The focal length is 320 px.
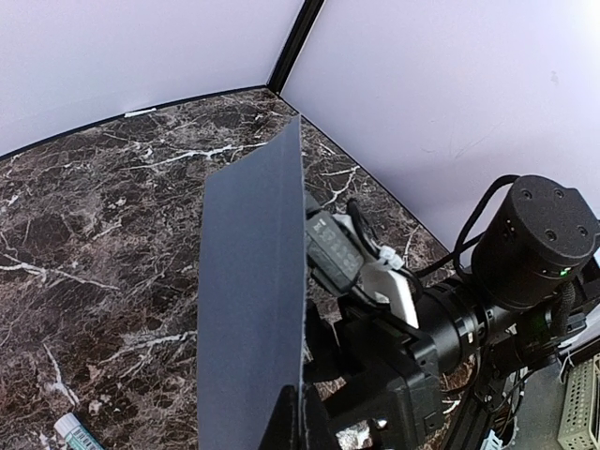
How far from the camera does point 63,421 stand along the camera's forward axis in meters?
0.197

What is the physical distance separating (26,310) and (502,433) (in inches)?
27.08

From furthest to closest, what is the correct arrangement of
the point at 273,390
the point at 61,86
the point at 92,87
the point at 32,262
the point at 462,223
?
the point at 462,223 > the point at 92,87 > the point at 61,86 > the point at 32,262 > the point at 273,390

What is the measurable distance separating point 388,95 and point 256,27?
31.8cm

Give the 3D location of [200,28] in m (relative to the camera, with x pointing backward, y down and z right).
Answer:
(-0.495, -0.360, -0.168)

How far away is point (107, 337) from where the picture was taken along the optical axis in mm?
281

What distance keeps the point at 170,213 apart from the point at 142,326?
160 millimetres

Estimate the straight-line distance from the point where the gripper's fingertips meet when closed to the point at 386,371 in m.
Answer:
0.051

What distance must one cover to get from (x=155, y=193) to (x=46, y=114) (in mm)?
235

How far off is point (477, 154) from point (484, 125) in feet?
0.197

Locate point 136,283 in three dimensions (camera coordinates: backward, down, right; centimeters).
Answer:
(-33.2, 6.5, -17.6)

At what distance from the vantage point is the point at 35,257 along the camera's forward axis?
0.953 feet

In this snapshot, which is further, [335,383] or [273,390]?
[335,383]

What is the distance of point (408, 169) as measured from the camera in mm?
666

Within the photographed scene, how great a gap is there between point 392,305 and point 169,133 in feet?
1.533

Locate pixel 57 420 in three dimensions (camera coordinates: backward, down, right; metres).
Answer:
(-0.208, 0.183, -0.221)

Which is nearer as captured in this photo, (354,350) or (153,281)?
(354,350)

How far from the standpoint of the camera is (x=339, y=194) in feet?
1.873

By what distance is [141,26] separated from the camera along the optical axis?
404mm

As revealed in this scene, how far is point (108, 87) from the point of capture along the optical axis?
0.443 meters

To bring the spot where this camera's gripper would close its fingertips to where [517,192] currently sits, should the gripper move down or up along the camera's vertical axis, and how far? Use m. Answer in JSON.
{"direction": "up", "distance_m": 0.072}

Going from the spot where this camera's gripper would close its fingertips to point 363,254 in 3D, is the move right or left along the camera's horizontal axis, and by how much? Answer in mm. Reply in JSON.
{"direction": "right", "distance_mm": 34}

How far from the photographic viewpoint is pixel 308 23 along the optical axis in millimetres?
656

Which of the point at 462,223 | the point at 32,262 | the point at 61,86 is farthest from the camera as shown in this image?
the point at 462,223

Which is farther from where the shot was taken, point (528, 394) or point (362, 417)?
point (528, 394)

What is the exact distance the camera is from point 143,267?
347 millimetres

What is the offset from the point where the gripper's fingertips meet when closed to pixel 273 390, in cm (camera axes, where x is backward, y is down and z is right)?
(-1.7, 0.7, -0.9)
